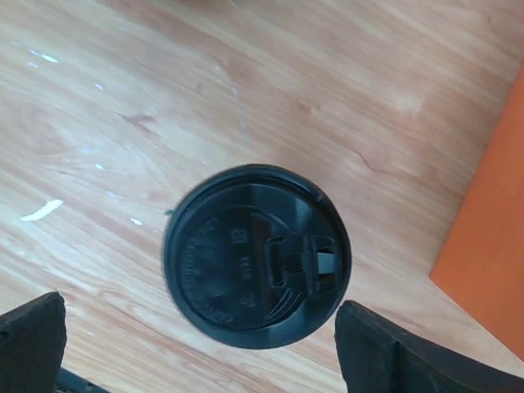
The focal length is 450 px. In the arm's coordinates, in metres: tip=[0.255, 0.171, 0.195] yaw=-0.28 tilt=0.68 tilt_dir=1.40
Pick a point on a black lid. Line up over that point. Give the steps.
Black lid: pixel (256, 251)
Where the gripper would land: (216, 262)
Gap right in the picture ≈ 0.018 m
Gap up in the picture ≈ 0.005 m
Picture right, in the arm's axes = (cos(yaw), sin(yaw)) = (cos(-0.28), sin(-0.28)) = (0.961, -0.276)
Picture up, in the arm's axes = (-sin(yaw), cos(yaw)) = (0.276, 0.961)
Move = gap right · picture right + gap up · picture up = 0.018 · (0.961, -0.276) + 0.005 · (0.276, 0.961) = (0.019, 0.000) m
New position = tip + move = (0.255, 0.171) + (0.019, 0.000) = (0.274, 0.171) m
Length of the move = √(0.019² + 0.000²) = 0.019 m
Already lined up (within 0.02 m)? 0.019 < 0.02, so yes
